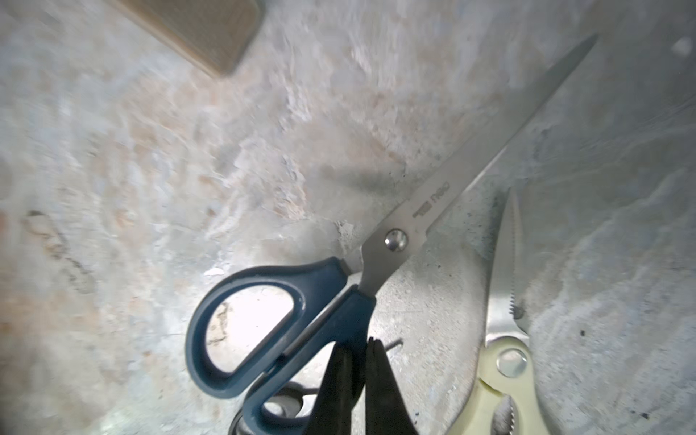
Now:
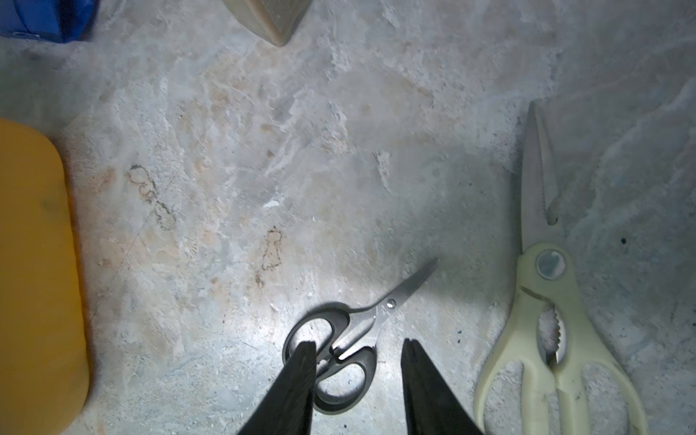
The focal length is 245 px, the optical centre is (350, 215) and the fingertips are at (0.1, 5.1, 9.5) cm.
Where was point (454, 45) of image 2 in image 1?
[433, 105]
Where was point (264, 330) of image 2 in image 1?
[208, 408]
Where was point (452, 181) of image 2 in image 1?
[420, 261]
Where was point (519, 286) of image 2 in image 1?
[479, 377]
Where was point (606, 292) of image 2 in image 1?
[560, 381]
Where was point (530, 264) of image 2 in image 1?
[492, 360]
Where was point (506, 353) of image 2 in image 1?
out of view
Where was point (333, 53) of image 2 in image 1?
[289, 96]
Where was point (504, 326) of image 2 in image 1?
[461, 410]
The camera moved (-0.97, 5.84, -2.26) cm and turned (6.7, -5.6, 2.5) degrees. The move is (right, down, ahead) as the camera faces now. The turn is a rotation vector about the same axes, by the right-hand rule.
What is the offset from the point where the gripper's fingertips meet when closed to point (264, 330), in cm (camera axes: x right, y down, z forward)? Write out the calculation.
In image 1: (208, 408)
Lens distortion: small
Without the rotation = (208, 408) rotated by (-6.7, 5.6, -2.5) degrees = (235, 453)
Parallax in y = 453 − 330 = 123 px
Pixels from centre = 453 − 215 = 238 px
Depth = (focal length × move down − pixels from centre × move ahead) ÷ parallax = (245 × 5.84 − 238 × (-2.26)) ÷ 123 = (1430.8 − (-537.88)) ÷ 123 = 1968.68 ÷ 123 = 16.0 cm
Right of the camera ≈ -5.7 cm
Down from the camera ≈ 7.1 cm
Offset = (right, down, depth) − fingertips = (-5.7, 7.1, 16.0) − (0.1, 5.1, 9.5) = (-5.8, 2.0, 6.5) cm
Is that point where the fingertips would close? no
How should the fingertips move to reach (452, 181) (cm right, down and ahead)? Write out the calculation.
In image 1: (420, 261)
Lens distortion: small
Without the rotation = (420, 261) rotated by (-6.7, 5.6, -2.5) degrees = (452, 290)
Parallax in y = 290 − 181 = 109 px
Pixels from centre = 290 − 215 = 75 px
Depth = (focal length × move down − pixels from centre × move ahead) ÷ parallax = (245 × 5.84 − 75 × (-2.26)) ÷ 109 = (1430.8 − (-169.5)) ÷ 109 = 1600.3 ÷ 109 = 14.7 cm
Right of the camera = (x − centre x) × depth ÷ focal length = (452 − 350) × 14.7 ÷ 245 = 6.1 cm
Down from the camera = (y − centre y) × depth ÷ focal length = (181 − 215) × 14.7 ÷ 245 = -2.0 cm
Offset = (right, down, depth) − fingertips = (6.1, -2.0, 14.7) − (0.1, 5.1, 9.5) = (6.0, -7.1, 5.2) cm
Is that point where the fingertips would close? no
